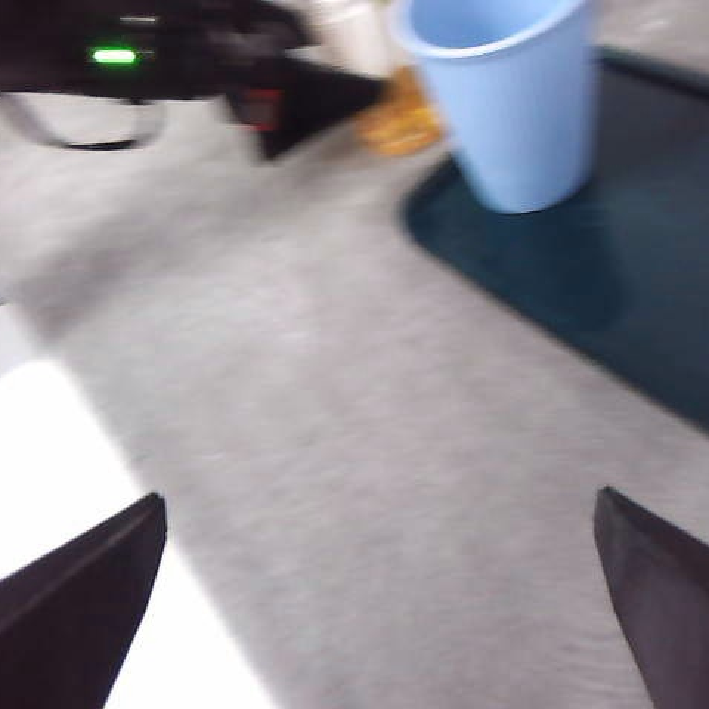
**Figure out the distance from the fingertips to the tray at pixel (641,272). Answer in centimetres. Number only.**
23.1

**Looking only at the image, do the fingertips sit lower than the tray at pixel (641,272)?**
yes

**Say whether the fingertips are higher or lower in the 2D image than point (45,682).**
higher

